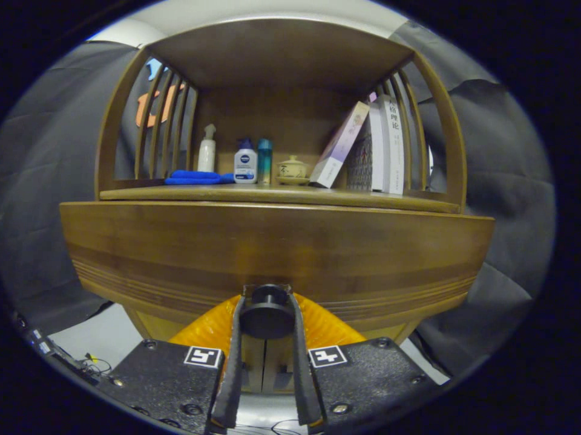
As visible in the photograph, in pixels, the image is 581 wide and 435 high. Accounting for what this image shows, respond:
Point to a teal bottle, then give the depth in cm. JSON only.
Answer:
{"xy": [264, 160], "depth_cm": 50.0}

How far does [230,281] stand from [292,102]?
580 millimetres

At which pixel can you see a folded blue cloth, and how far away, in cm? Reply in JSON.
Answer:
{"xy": [198, 177], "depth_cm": 38.4}

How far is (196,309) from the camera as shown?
0.143 m

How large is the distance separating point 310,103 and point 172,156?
0.435m

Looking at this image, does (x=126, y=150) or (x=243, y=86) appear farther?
(x=126, y=150)

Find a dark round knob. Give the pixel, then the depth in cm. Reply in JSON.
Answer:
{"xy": [267, 317], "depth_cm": 9.9}

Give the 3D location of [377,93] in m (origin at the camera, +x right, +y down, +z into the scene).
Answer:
(0.273, -0.418, 0.409)

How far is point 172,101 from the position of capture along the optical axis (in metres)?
0.331

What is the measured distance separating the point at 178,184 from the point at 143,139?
0.484 ft

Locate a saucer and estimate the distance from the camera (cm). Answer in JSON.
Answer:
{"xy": [292, 181], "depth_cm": 45.9}

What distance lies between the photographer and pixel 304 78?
0.419 m

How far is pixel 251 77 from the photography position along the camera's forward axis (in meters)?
0.410

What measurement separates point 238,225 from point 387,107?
0.447 metres

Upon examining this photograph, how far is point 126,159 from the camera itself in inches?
27.51

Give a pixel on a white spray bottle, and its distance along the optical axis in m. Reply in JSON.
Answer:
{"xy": [207, 151], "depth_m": 0.471}

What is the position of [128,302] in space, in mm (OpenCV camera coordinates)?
(-173, 107, 134)

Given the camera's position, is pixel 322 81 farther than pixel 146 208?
Yes

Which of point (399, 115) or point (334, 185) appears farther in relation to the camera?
point (334, 185)

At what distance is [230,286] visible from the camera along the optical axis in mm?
143

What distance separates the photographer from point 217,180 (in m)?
0.388

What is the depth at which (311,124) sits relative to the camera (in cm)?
50.9
